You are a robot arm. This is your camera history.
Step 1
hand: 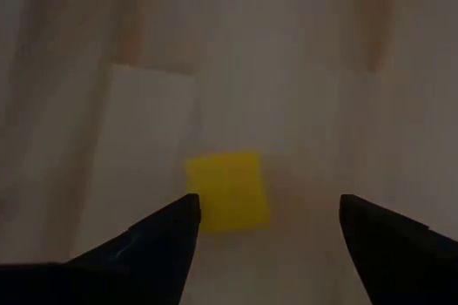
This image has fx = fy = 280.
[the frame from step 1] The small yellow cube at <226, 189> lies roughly 0.7 inches from the fingertips.
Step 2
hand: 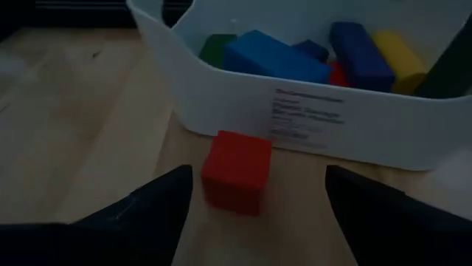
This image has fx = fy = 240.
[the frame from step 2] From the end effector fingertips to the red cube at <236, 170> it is 0.5 inches.
